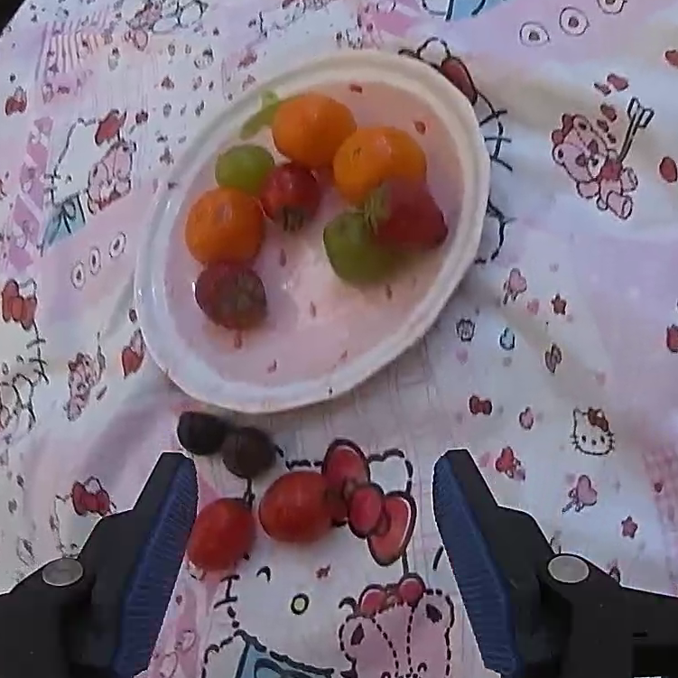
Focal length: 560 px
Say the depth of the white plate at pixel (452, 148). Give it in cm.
24cm
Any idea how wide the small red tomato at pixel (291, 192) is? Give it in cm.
3cm
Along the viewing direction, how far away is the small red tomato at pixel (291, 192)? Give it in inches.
11in
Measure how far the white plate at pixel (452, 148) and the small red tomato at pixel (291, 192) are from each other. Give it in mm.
82mm
